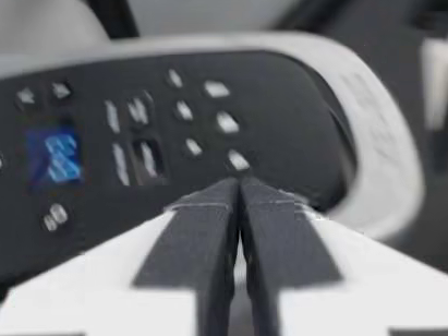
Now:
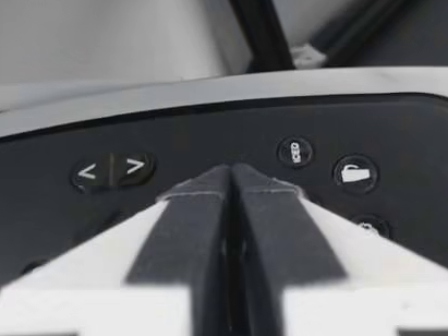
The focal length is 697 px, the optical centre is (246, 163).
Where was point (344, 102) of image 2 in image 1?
[204, 55]
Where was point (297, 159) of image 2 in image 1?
[173, 87]
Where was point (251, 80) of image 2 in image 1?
[138, 46]
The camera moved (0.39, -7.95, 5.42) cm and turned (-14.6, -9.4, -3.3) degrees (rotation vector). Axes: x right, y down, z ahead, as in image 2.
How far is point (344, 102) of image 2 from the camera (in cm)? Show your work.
In image 1: (204, 55)
Lens distortion: small
Without the rotation = (204, 55) rotated by (14.6, 9.4, 3.3) degrees = (333, -139)
Disparity in y = -139 - 102 = -241 px
Pixels from centre = -139 - 163 = -302 px
Depth = (focal length × move down - pixels from centre × move ahead) / disparity = (697 × (-7.95) - (-302) × 5.42) / (-241) = (-5541.15 - (-1636.84)) / (-241) = -3904.31 / (-241) = 16.2 cm
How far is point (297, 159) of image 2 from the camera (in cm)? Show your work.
In image 1: (173, 87)
Lens distortion: small
Without the rotation = (173, 87) rotated by (14.6, 9.4, 3.3) degrees = (297, -103)
Disparity in y = -103 - 159 = -262 px
Pixels from centre = -103 - 163 = -266 px
Depth = (focal length × move down - pixels from centre × move ahead) / disparity = (697 × (-7.95) - (-266) × 5.42) / (-262) = (-5541.15 - (-1441.72)) / (-262) = -4099.43 / (-262) = 15.6 cm
